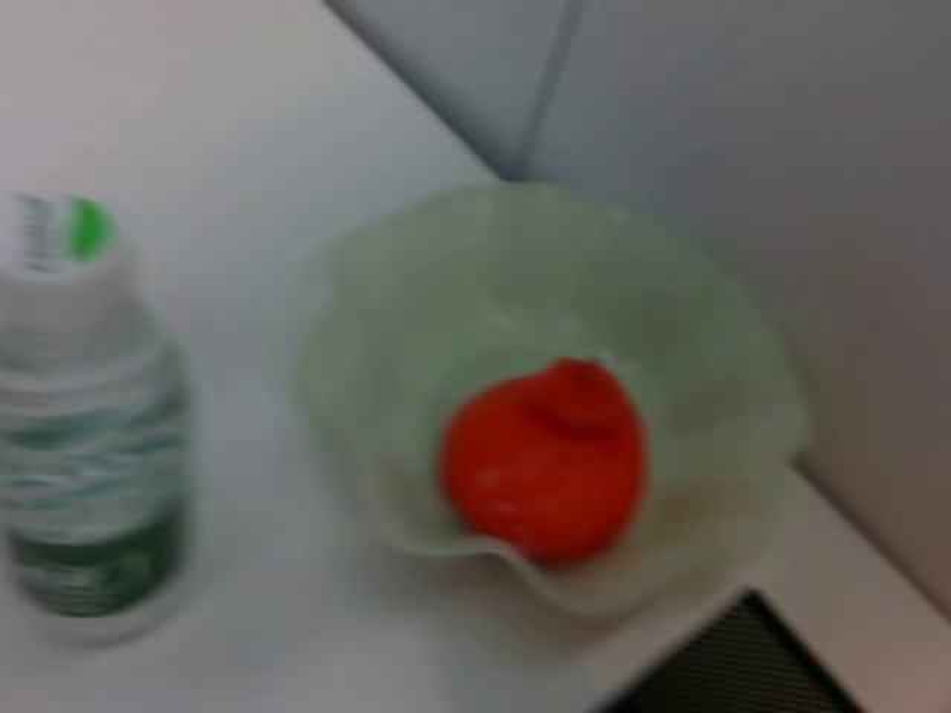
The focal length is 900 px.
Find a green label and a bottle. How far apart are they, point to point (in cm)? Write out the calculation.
Green label: at (97, 578), depth ≈ 28.5 cm
Bottle: at (94, 386), depth ≈ 23.0 cm
Offset across the image ≈ 6.6 cm
Depth offset = 28.5 - 23.0 = 5.5 cm
Distance = √(offset across the image² + depth offset²) = √(6.6² + 5.5²) = 8.6 cm
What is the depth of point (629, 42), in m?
0.43
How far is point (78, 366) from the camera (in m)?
0.23
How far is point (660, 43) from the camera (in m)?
0.42
